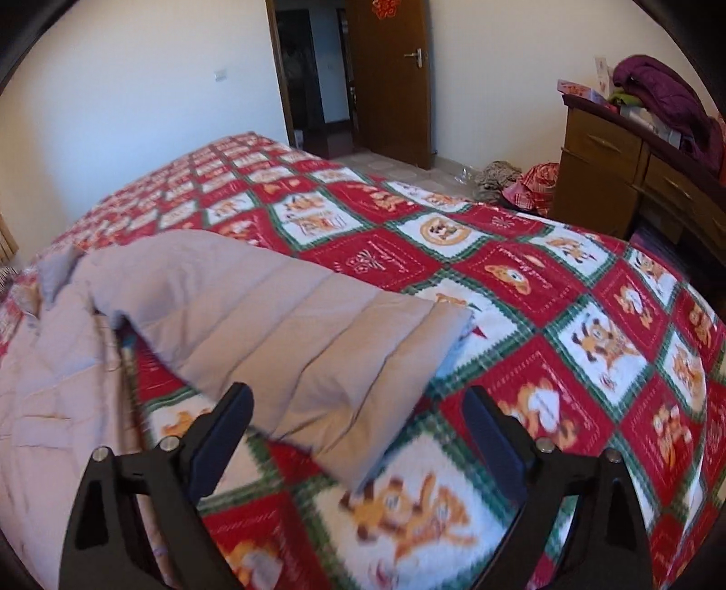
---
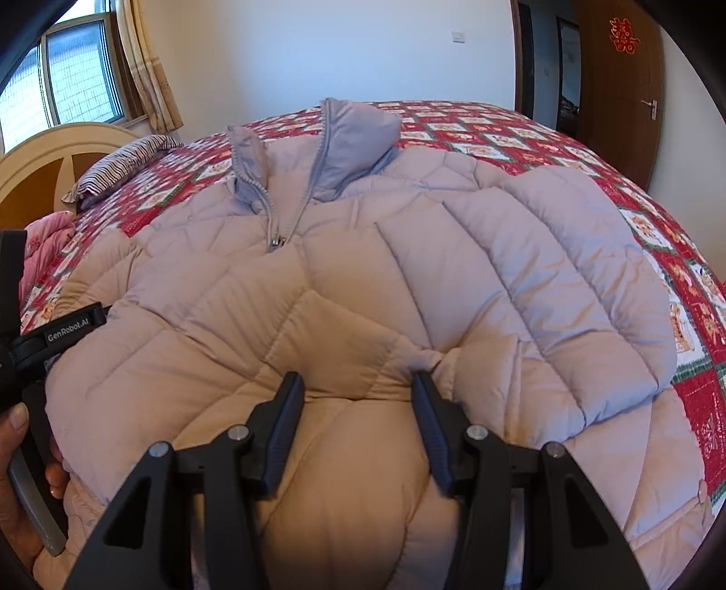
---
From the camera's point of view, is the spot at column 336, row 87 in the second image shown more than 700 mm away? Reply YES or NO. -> YES
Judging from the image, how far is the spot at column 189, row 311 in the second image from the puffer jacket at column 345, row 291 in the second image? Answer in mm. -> 78 mm
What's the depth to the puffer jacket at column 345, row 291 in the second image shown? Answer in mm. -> 127 mm
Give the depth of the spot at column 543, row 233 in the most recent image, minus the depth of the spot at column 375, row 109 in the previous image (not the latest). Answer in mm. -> -1877 mm
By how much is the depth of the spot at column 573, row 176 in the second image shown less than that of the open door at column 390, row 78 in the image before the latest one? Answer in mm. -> 1485 mm
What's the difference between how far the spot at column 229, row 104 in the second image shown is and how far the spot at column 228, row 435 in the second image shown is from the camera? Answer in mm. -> 1396 mm
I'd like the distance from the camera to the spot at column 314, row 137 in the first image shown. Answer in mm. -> 3184 mm
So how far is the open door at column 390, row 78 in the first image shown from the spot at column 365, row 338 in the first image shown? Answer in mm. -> 2383 mm
